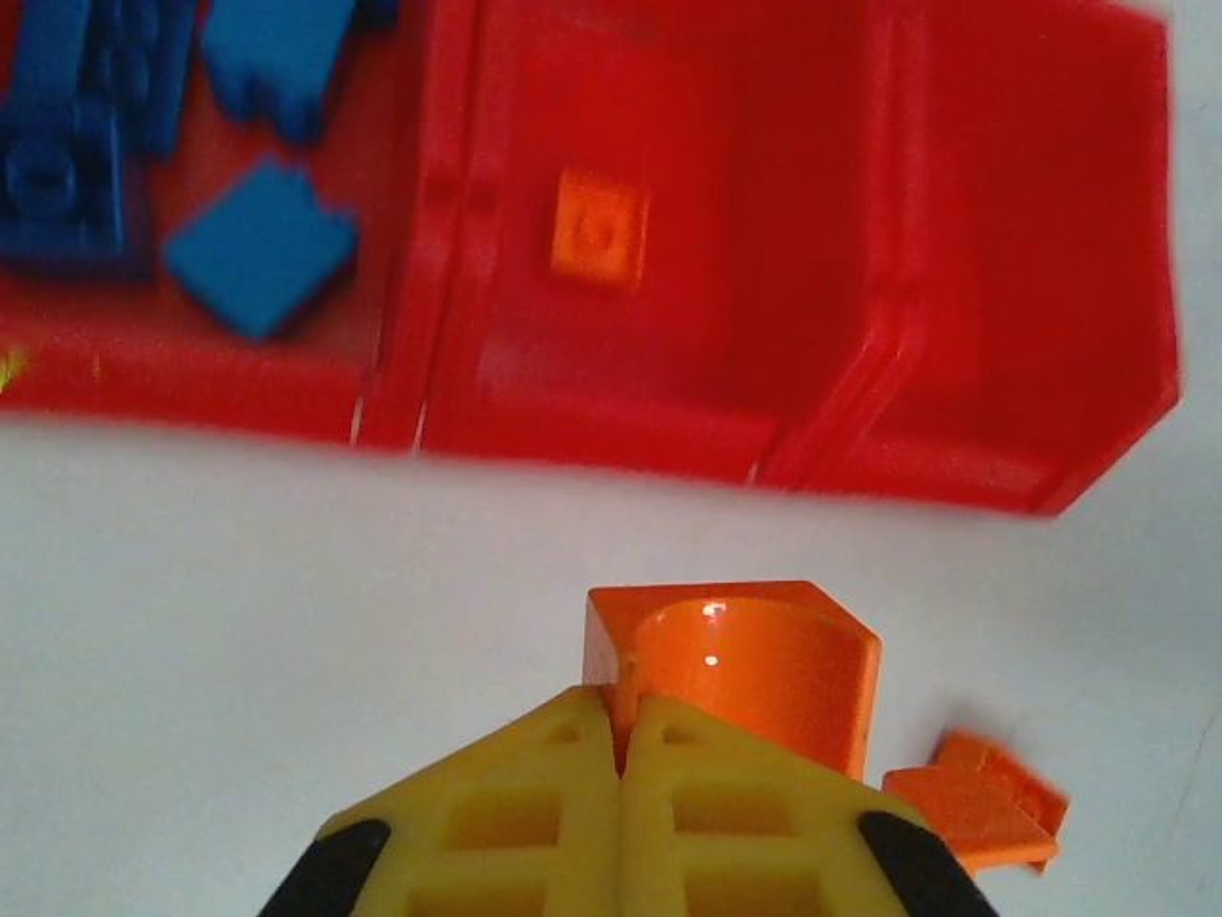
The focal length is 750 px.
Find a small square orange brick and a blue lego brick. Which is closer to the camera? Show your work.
Small square orange brick: pixel (600, 211), depth ≈ 25.7 cm
Blue lego brick: pixel (260, 253), depth ≈ 19.3 cm
Comparison: 19.3 < 25.7
Closer to the camera: blue lego brick
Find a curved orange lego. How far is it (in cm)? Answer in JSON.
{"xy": [770, 658], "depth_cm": 10.3}
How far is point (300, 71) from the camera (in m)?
0.20
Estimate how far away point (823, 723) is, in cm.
10.3
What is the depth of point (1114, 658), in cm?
33.3
